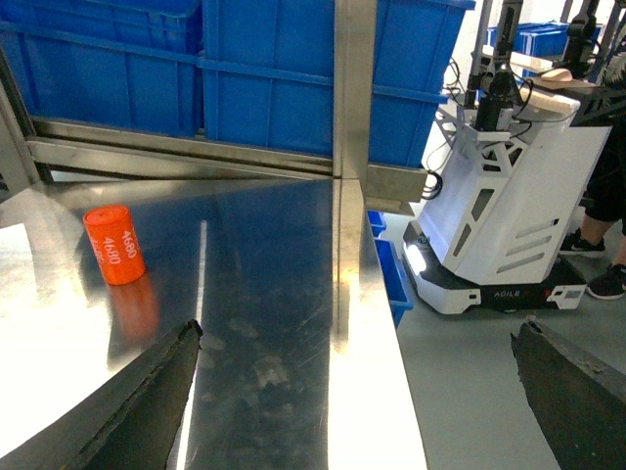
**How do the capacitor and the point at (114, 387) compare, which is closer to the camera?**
The point at (114, 387).

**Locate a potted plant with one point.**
Not in the image.

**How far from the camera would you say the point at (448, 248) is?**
154.0 cm.

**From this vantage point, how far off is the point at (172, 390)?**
8.7 cm.

